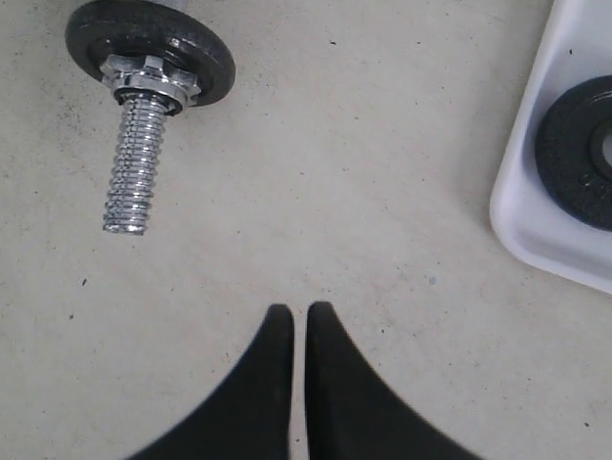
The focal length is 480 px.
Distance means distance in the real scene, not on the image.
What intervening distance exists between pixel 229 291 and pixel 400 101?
162 mm

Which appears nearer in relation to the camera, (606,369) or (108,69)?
(108,69)

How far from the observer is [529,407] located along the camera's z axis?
10.96 inches

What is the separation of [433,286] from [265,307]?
10.2 centimetres

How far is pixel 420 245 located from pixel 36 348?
0.25 metres

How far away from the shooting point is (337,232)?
30.0 centimetres

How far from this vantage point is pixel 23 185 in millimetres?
323

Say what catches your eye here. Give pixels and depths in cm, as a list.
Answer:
- plate (585, 152): 27.9 cm
- tray (524, 219): 29.0 cm

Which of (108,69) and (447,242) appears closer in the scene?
(108,69)

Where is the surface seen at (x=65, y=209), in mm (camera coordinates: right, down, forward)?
(-158, -13, 318)

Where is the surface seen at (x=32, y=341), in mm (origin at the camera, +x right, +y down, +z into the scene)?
(-172, 70, 308)

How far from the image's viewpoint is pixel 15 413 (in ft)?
0.99

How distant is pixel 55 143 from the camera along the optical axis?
1.065 feet

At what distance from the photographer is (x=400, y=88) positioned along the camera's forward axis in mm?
309

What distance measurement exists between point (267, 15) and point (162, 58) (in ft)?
0.39

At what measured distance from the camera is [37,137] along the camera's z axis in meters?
0.33

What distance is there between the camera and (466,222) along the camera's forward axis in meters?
0.29

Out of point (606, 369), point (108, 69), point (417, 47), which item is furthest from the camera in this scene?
point (417, 47)
